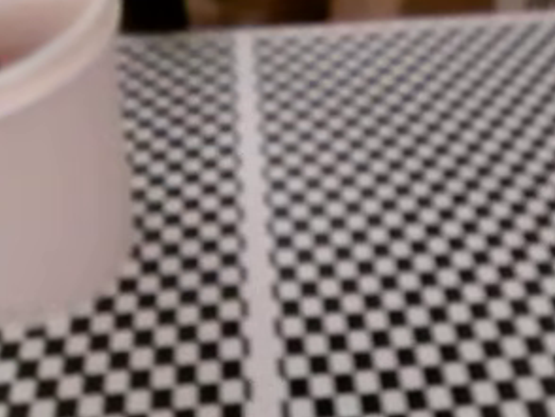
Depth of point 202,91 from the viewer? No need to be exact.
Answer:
26 cm
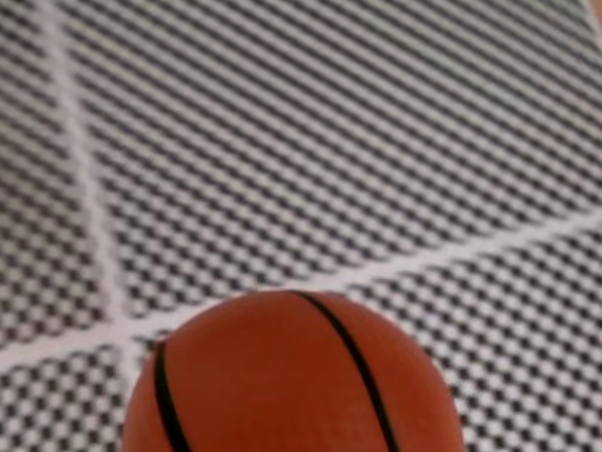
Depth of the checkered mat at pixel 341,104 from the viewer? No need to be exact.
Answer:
25 cm
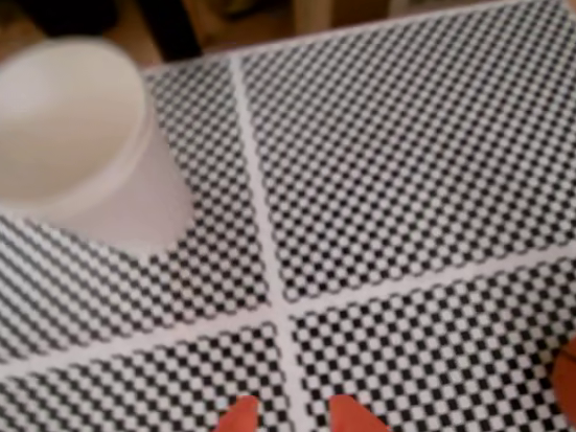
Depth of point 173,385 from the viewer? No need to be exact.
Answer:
22 cm
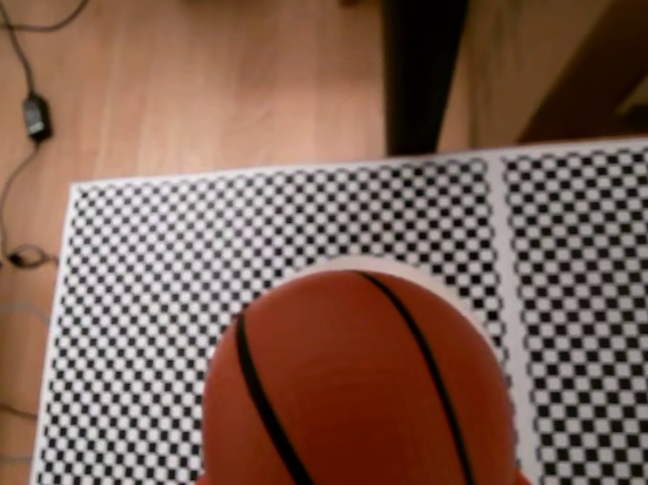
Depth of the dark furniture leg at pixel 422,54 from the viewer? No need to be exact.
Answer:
19 cm
